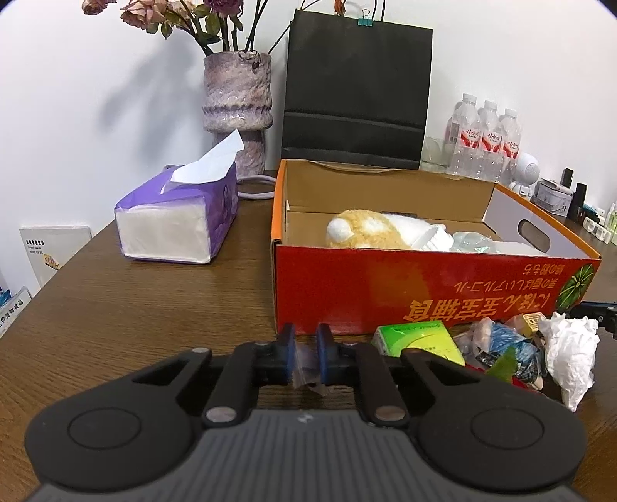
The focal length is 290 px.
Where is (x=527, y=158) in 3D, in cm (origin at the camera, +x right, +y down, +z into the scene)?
(54.1, -24.6, 51.9)

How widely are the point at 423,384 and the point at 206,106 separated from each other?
52.2cm

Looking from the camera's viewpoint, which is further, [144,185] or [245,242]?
[245,242]

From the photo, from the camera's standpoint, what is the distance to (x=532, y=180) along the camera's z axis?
534 millimetres

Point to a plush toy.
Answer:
[365, 232]

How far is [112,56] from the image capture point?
1.453 feet

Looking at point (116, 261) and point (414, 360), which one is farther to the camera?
point (116, 261)

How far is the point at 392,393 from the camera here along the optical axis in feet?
0.22

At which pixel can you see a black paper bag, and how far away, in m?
(356, 89), 0.429 m

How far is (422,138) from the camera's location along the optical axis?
0.46m

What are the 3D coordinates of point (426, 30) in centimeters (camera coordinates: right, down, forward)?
(21.1, -40.3, 35.3)

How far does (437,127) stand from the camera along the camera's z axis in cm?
55.7

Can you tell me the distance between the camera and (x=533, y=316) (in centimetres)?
19.7

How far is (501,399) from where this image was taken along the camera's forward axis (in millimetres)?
55

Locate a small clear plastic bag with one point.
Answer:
(306, 367)

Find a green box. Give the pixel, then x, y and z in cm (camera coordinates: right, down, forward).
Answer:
(419, 340), at (7.0, 5.0, 16.5)

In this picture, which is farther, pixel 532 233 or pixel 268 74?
pixel 268 74

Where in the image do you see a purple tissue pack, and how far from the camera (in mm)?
(177, 220), 235 mm

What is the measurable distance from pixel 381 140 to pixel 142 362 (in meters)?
0.48

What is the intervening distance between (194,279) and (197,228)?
0.05 m

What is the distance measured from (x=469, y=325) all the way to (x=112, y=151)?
2.593ft

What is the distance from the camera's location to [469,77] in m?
0.48
